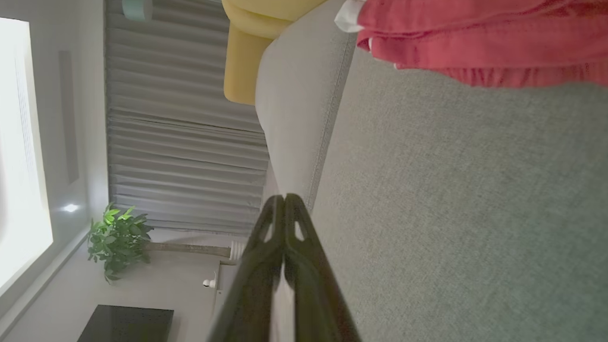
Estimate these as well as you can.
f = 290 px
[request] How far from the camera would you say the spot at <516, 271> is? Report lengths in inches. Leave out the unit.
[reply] 5.1
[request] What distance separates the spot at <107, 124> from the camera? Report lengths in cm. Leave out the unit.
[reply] 342.2
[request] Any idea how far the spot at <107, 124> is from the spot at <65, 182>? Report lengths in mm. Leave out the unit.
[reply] 838
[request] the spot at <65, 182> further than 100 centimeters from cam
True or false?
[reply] true
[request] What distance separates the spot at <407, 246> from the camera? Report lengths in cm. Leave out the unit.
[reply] 19.5
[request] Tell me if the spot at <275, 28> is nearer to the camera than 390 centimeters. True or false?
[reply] true
